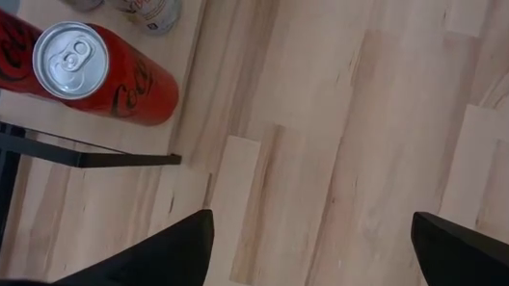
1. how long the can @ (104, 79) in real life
11.9 cm
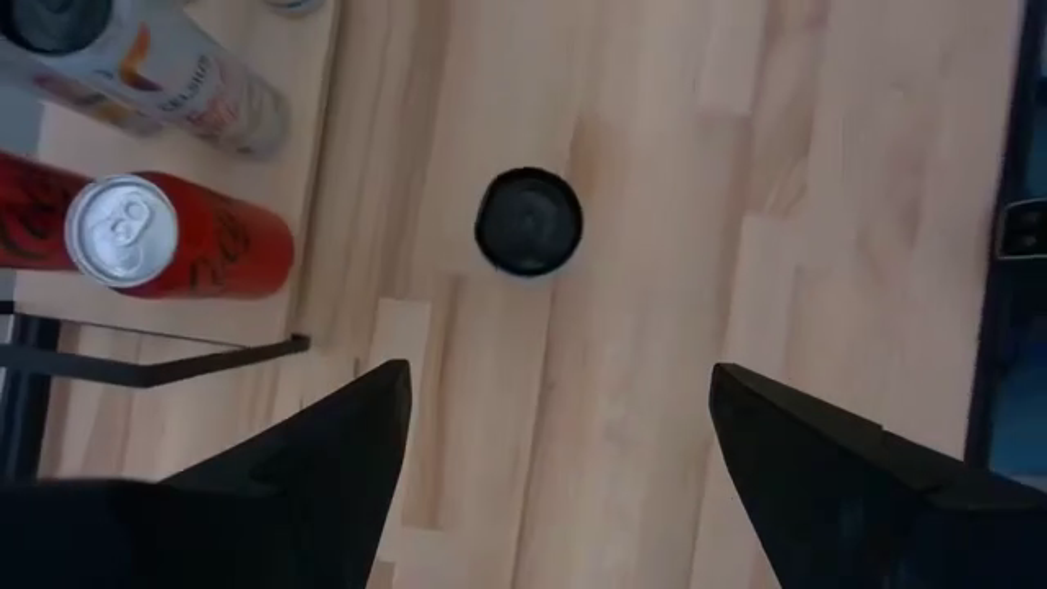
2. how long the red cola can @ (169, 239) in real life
12.4 cm
